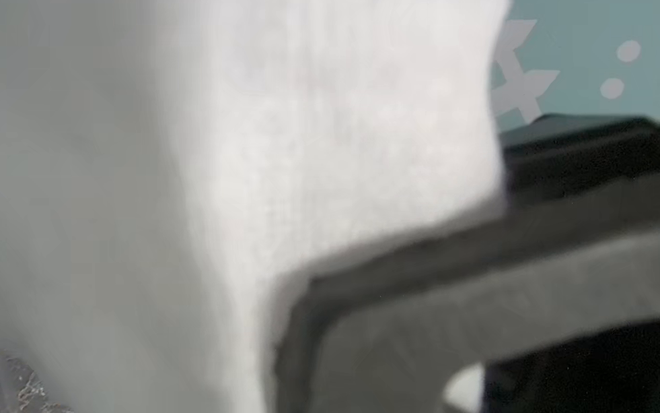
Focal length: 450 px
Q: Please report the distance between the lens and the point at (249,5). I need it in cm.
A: Its depth is about 3.7 cm.
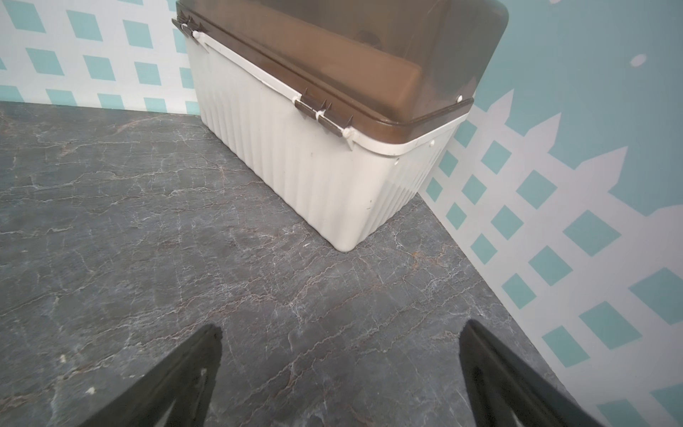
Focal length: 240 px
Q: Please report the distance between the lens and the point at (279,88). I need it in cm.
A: Its depth is about 20.2 cm.
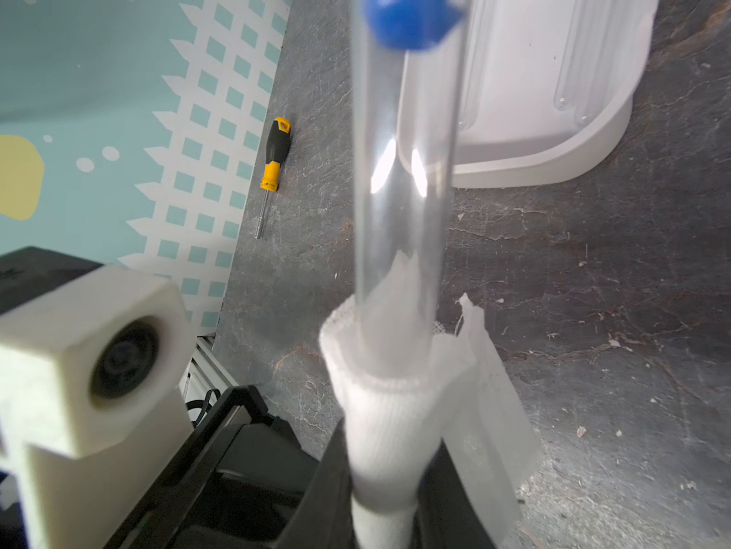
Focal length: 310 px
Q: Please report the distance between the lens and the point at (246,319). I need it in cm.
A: Its depth is about 51.5 cm.
